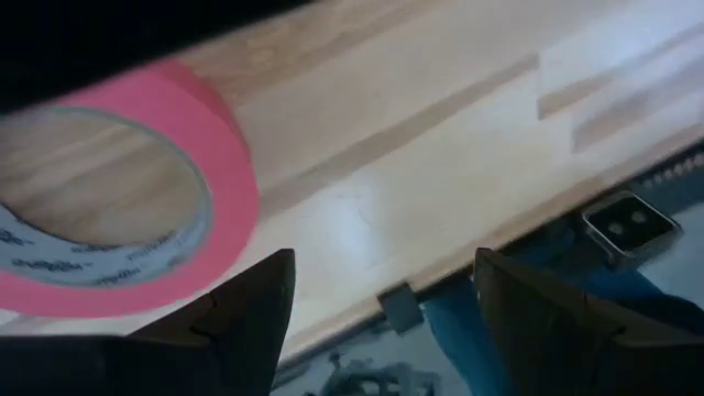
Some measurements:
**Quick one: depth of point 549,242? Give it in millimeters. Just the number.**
271

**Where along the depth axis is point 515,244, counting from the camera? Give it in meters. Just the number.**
0.277

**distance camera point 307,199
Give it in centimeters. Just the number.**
19.4

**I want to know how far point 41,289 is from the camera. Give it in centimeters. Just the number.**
15.3

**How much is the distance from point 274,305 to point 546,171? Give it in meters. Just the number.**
0.222

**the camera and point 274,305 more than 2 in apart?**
Yes.

